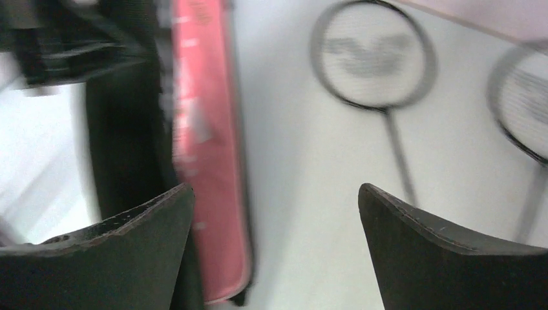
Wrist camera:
(1) Would it be wrong to say the gripper is to the left of the thin dark shaft near (391, 125) in the wrist camera image?
Solution: no
(2) Which vertical rule-of-thirds line is the thin dark shaft near (391, 125) farther from: right or left?
Solution: left
